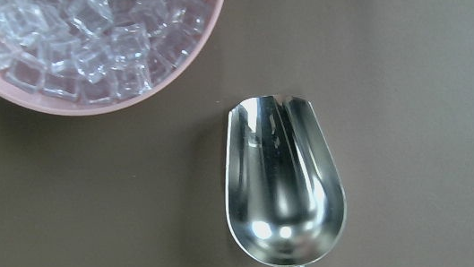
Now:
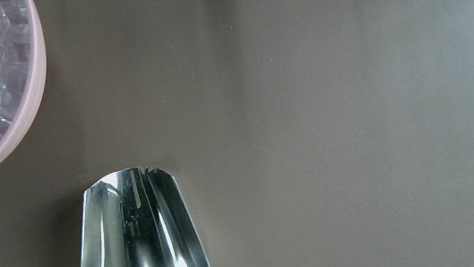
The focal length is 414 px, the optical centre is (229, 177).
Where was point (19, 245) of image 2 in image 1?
[163, 162]
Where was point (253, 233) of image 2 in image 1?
[371, 161]
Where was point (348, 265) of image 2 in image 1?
[457, 196]
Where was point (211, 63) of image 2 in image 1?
[341, 0]
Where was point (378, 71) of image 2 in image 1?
out of view
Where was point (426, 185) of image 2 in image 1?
out of view
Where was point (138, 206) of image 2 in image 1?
[273, 130]
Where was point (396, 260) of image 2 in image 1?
out of view
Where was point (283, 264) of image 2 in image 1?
[397, 192]
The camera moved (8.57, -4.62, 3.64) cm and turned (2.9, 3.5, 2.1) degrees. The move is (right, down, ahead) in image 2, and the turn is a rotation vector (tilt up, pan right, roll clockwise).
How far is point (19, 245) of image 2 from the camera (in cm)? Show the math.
In image 1: (163, 162)
Lens distortion: small
Without the rotation = (163, 162) rotated by (-2.9, -3.5, -2.1) degrees = (137, 186)
Shift in x = 137 - 19 = 118 px
Pixels from centre = 137 - 229 = -92 px
Depth = (focal length * move right - pixels from centre * move ahead) / shift = (414 * 8.57 - (-92) * 3.64) / 118 = (3547.98 - (-334.88)) / 118 = 3882.86 / 118 = 32.9 cm
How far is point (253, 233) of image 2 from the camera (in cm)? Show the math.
In image 1: (371, 161)
Lens distortion: small
Without the rotation = (371, 161) rotated by (-2.9, -3.5, -2.1) degrees = (343, 177)
Shift in x = 343 - 253 = 90 px
Pixels from centre = 343 - 229 = 114 px
Depth = (focal length * move right - pixels from centre * move ahead) / shift = (414 * 8.57 - 114 * 3.64) / 90 = (3547.98 - 414.96) / 90 = 3133.02 / 90 = 34.8 cm
